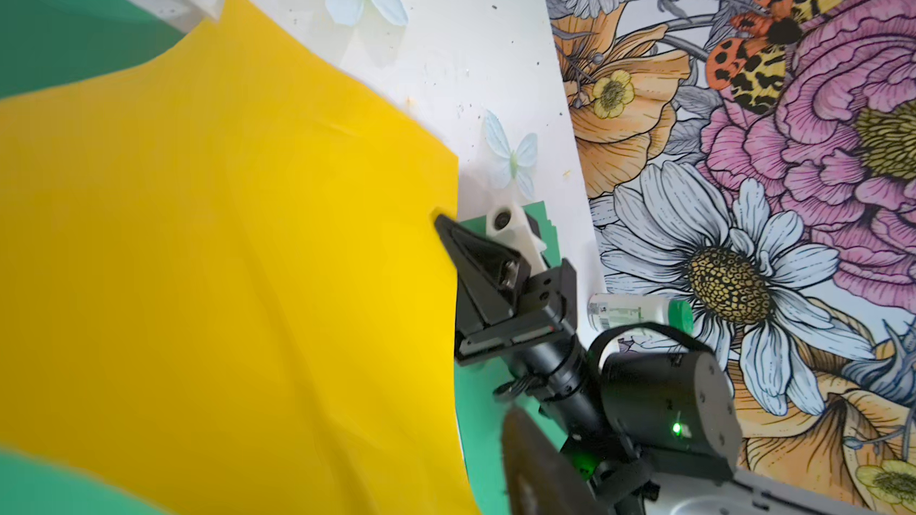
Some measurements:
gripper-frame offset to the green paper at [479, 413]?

Right by 7.0 cm, then down by 21.5 cm, then forward by 17.0 cm

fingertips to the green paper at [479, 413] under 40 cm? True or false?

True

